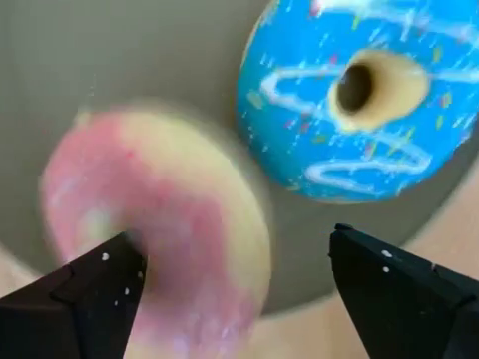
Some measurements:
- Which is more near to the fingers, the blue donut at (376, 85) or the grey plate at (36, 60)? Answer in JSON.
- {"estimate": "blue donut"}
